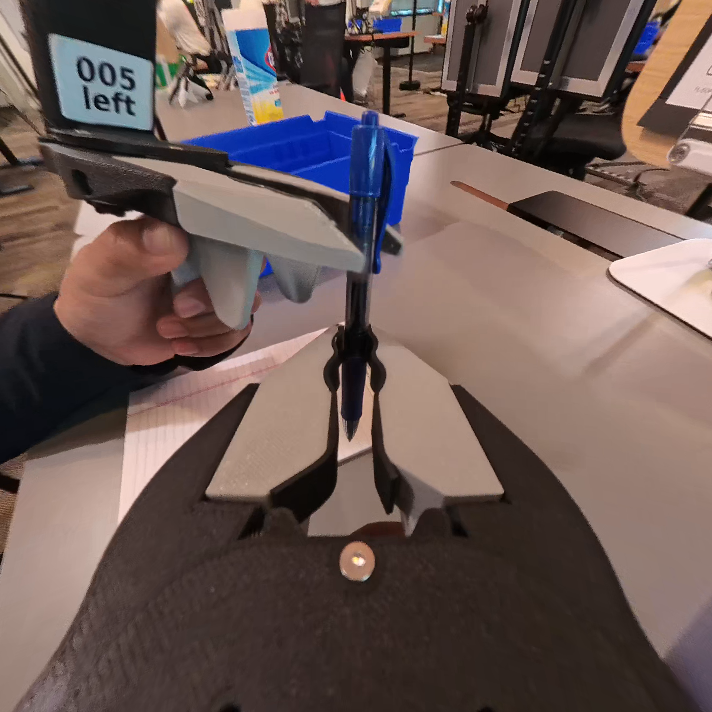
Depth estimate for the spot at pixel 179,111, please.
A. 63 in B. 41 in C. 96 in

B. 41 in

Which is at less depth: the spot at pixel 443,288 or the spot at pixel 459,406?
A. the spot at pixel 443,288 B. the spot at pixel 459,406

B. the spot at pixel 459,406

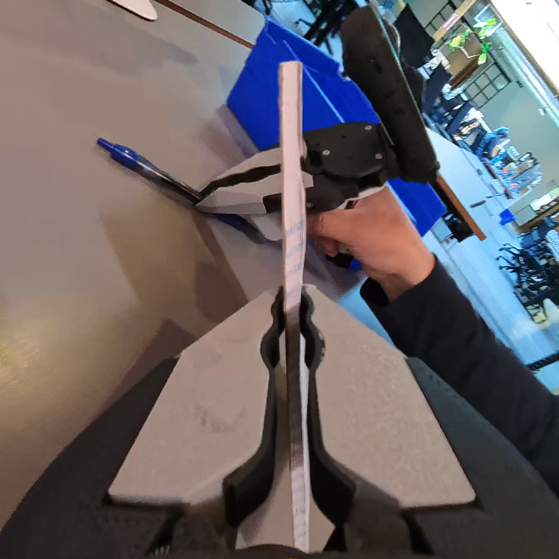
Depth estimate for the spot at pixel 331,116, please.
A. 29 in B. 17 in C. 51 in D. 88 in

B. 17 in

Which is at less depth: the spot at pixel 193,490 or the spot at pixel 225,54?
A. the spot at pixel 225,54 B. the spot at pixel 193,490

B. the spot at pixel 193,490

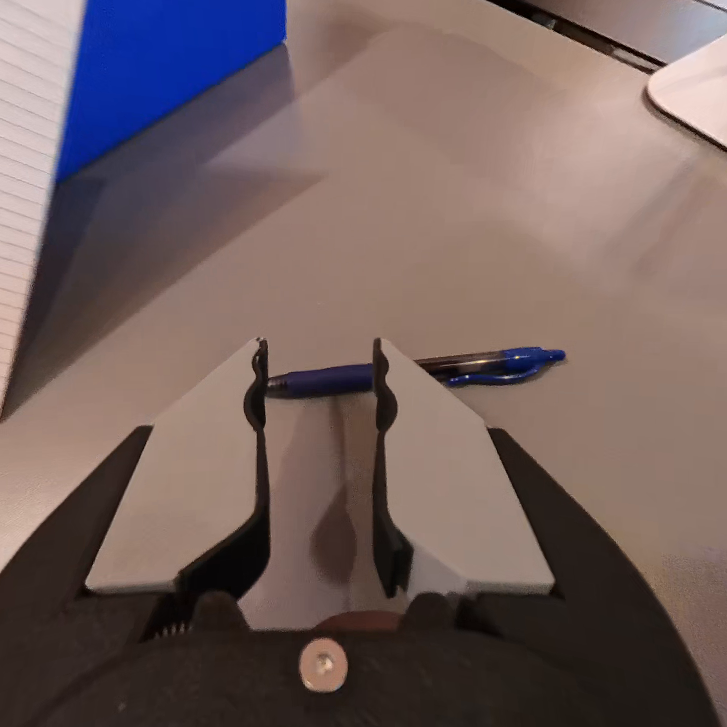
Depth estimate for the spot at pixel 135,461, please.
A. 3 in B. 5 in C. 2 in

A. 3 in

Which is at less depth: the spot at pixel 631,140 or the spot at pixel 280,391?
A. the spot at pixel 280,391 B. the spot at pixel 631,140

A. the spot at pixel 280,391

